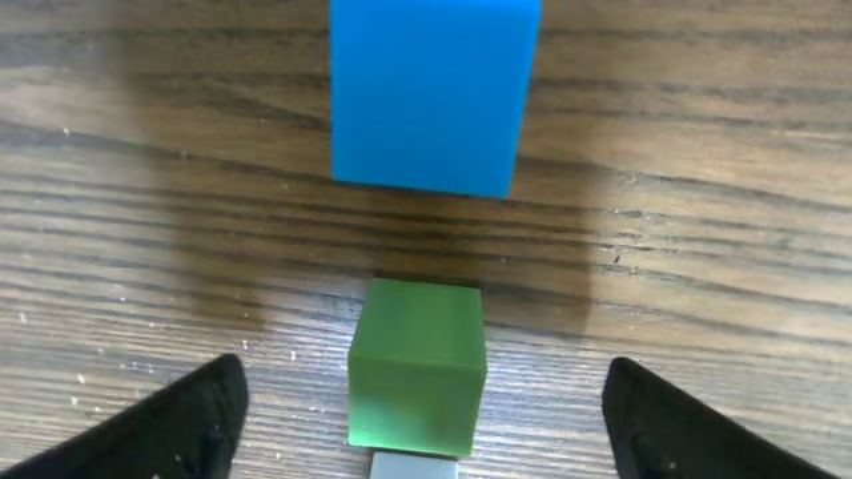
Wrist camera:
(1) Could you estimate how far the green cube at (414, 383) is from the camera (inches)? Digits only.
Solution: 3.2
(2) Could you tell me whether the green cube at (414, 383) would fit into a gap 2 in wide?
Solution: Yes.
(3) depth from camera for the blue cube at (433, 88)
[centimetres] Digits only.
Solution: 6.2
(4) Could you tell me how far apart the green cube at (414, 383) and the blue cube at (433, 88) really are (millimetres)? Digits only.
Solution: 53
